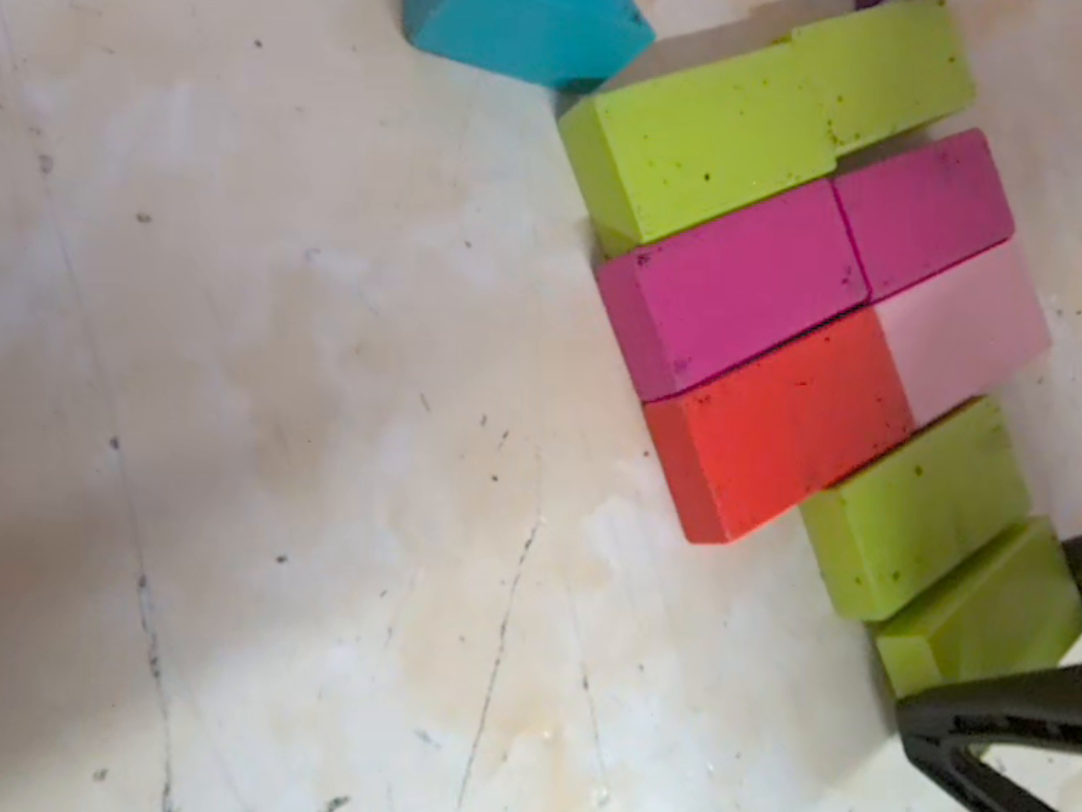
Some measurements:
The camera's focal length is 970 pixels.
- depth at the magenta block at (755, 275): 21 centimeters
- the magenta block at (755, 275) width across: 3 centimeters
